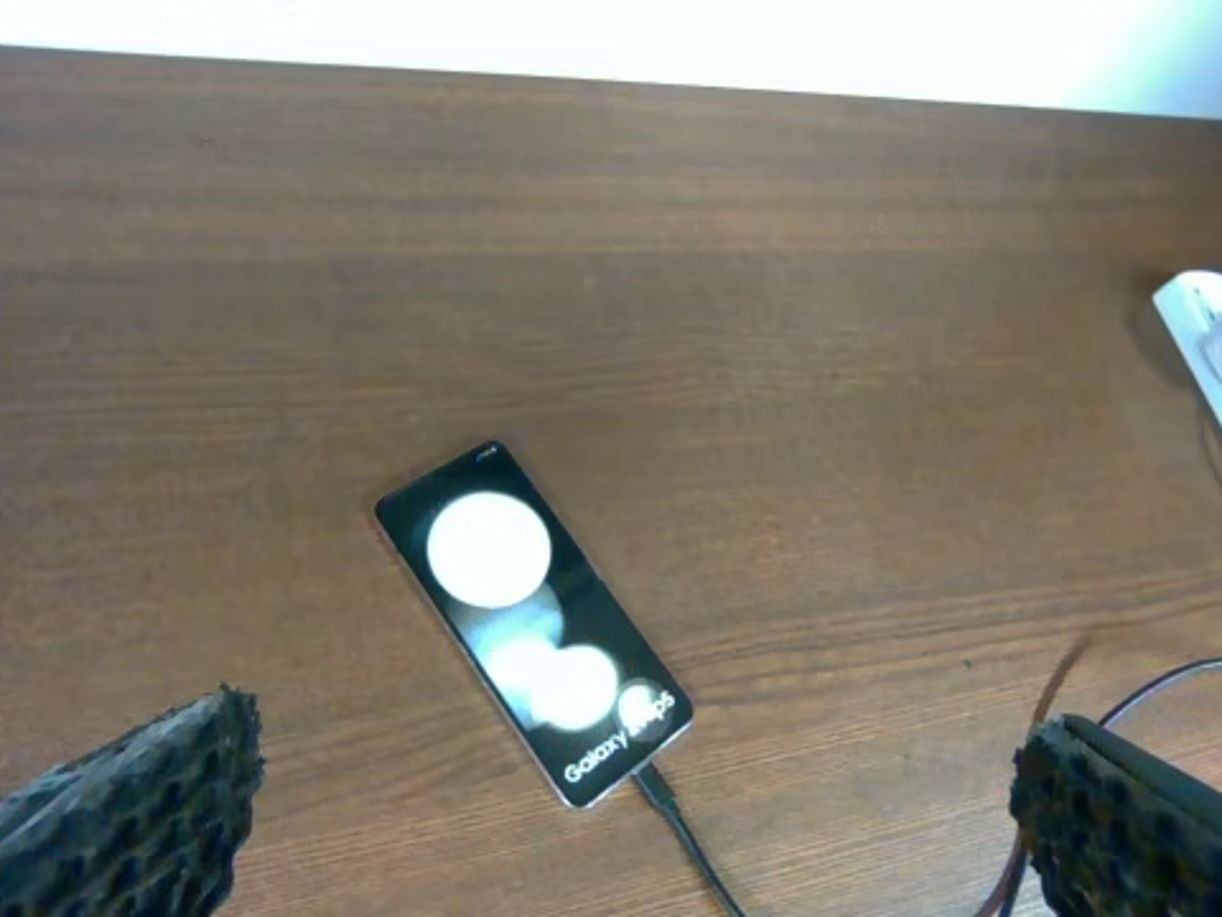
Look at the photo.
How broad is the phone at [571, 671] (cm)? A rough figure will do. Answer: 7 centimeters
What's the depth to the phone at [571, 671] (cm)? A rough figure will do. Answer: 37 centimeters
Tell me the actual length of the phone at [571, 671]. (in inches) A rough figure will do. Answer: 7 inches
